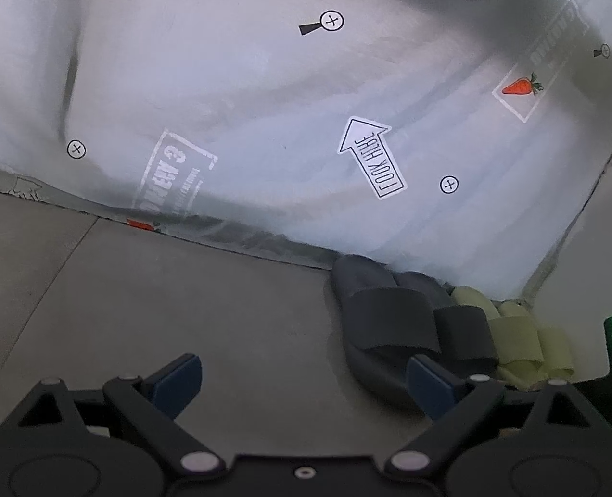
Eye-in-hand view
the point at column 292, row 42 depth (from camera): 15 inches
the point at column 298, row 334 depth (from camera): 16 inches
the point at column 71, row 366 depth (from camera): 10 inches
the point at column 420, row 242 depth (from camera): 22 inches
